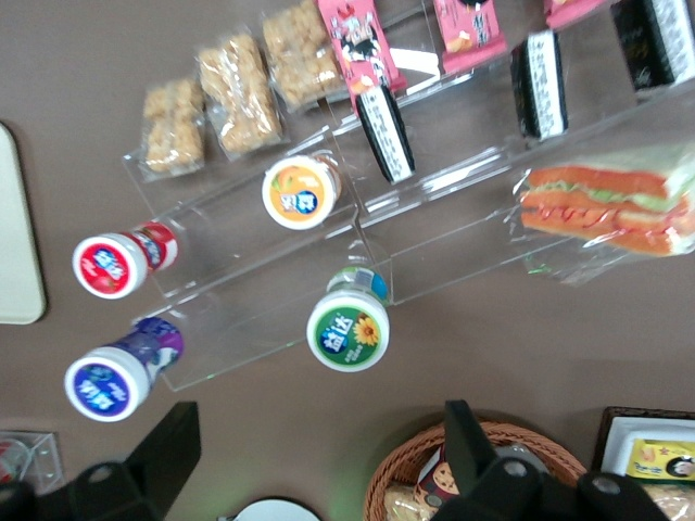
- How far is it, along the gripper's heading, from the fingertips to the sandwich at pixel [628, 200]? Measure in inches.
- 3.7 inches
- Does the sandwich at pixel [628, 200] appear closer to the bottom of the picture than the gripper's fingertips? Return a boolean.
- False
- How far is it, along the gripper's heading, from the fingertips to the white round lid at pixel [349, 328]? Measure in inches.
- 4.8 inches
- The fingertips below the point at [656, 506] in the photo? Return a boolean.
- False
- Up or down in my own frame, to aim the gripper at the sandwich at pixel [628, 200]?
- Up
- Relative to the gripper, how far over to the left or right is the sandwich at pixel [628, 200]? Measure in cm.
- Right 16.7 centimeters
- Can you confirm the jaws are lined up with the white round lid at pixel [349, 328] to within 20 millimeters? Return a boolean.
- True
